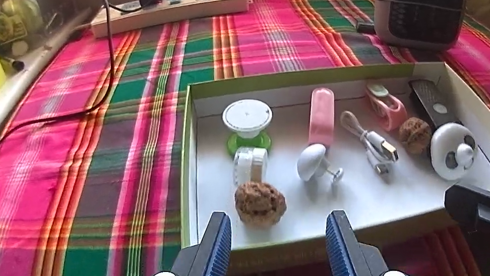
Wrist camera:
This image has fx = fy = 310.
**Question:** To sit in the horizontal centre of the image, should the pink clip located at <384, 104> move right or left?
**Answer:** Left

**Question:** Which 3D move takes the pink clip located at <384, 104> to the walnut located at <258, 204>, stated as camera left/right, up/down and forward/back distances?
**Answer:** Left: 96mm, down: 64mm, back: 71mm

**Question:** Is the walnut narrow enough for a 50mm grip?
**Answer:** Yes

